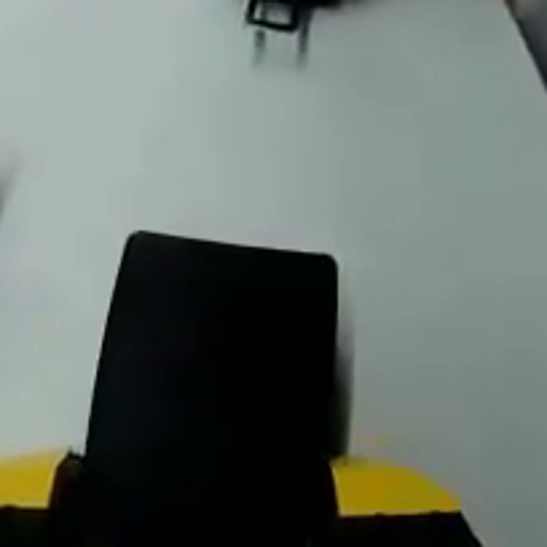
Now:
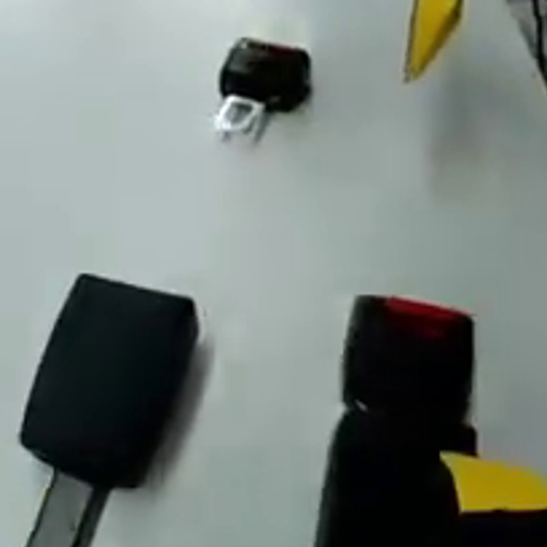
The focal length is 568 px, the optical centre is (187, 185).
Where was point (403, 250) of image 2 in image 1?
[269, 70]
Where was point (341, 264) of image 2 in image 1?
[186, 87]
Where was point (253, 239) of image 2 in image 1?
[76, 68]
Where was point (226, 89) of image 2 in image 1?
out of view
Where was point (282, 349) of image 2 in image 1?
[100, 190]
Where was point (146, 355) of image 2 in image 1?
out of view
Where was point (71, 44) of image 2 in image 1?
out of view
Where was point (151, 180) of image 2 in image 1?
out of view
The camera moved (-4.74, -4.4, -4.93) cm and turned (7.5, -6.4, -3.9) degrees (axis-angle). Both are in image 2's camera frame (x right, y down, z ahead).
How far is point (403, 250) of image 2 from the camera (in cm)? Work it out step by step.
Same point in image 1: (269, 70)
Lens distortion: too large to triangulate
Depth by eye ≈ 25.7 cm
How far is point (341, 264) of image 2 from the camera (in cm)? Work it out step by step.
Same point in image 1: (186, 87)
Lens distortion: small
Corrected for the turn = (186, 87) rotated by (-7.5, 6.4, 3.9) degrees = (253, 164)
Parallax in y = 164 − 264 = -100 px
Pixels from centre = 164 − 185 = -21 px
Depth = (focal length × move down − pixels from centre × move ahead) / parallax = (568 × (-4.4) − (-21) × (-4.93)) / (-100) = (-2499.2 − 103.53) / (-100) = -2602.73 / (-100) = 26.0 cm
